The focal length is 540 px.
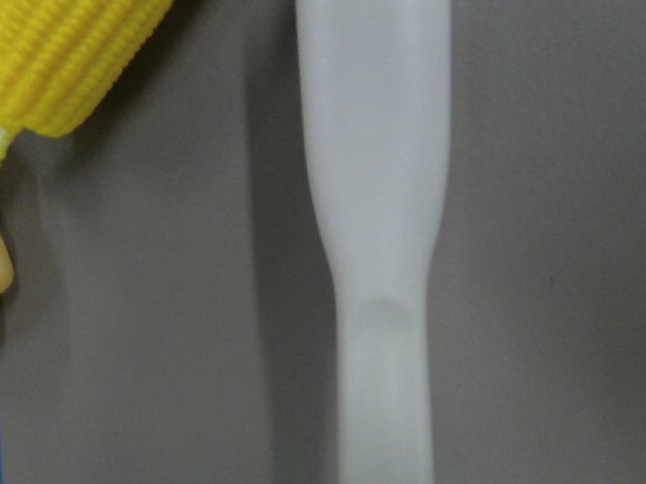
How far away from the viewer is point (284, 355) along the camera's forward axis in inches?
9.78

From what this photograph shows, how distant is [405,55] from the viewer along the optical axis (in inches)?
5.24

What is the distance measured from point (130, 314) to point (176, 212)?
2.05 inches

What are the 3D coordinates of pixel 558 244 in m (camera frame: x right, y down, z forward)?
(0.104, 0.001, 0.237)

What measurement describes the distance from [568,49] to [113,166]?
0.20 m

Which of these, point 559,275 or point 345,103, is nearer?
point 345,103

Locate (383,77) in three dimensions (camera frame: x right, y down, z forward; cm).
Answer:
(1.5, -4.0, 13.3)

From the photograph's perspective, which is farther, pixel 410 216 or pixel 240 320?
pixel 240 320

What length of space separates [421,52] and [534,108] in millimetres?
118

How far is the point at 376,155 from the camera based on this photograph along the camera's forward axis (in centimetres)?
13.3

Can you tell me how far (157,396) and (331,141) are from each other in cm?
17.2

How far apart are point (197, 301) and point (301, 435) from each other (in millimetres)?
79

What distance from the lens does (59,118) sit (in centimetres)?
21.5

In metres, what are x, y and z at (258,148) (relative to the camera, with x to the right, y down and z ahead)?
(-0.028, -0.041, 0.239)

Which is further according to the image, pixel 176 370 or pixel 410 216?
pixel 176 370

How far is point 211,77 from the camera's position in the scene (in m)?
0.24

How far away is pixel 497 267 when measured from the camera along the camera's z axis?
240mm

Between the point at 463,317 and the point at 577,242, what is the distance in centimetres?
6.0

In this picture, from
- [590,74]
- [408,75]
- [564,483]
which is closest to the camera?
[408,75]

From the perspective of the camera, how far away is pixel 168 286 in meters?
0.25

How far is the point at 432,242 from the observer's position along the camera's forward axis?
0.14m

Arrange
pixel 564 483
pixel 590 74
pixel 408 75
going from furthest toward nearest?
pixel 564 483, pixel 590 74, pixel 408 75

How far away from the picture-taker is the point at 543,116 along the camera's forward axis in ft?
0.76
